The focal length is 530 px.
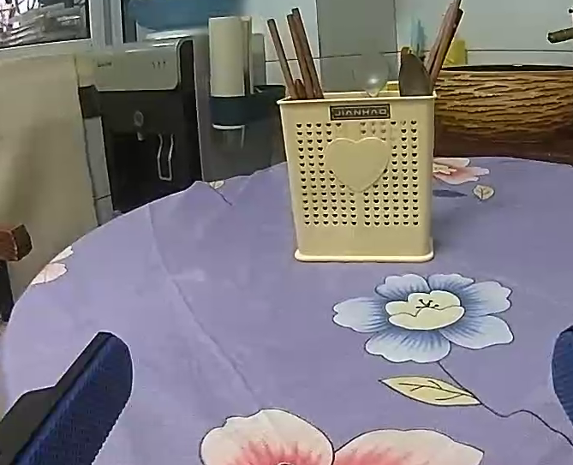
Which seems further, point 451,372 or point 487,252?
point 487,252

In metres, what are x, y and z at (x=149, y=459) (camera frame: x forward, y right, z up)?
(0.265, -0.077, -0.125)

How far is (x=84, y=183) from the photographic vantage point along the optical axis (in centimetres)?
126.0

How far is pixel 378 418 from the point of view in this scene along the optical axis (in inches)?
11.18

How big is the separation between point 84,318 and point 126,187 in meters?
0.91

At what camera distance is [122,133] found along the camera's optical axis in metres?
1.22

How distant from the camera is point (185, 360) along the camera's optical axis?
1.181ft

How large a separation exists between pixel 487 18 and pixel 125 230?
3.662 feet

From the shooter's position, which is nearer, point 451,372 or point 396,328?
point 451,372

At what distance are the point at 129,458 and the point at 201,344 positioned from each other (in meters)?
0.12

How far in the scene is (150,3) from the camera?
109.4 cm

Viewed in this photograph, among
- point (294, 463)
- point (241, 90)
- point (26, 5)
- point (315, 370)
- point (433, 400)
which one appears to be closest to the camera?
point (294, 463)

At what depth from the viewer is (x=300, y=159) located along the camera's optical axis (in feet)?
1.57

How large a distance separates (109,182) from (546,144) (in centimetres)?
104.1

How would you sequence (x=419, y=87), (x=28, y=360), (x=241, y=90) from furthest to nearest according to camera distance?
(x=241, y=90), (x=419, y=87), (x=28, y=360)

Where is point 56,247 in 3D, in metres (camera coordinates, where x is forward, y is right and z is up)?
(1.226, -0.575, -0.047)

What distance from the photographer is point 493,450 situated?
23.6 cm

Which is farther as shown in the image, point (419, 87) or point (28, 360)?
point (419, 87)

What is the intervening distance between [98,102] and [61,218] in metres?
0.30

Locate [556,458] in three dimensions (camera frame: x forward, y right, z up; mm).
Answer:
(218, 129, -115)

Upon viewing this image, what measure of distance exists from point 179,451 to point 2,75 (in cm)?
107.5

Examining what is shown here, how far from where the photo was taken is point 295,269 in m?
0.50

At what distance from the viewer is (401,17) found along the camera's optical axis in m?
1.41
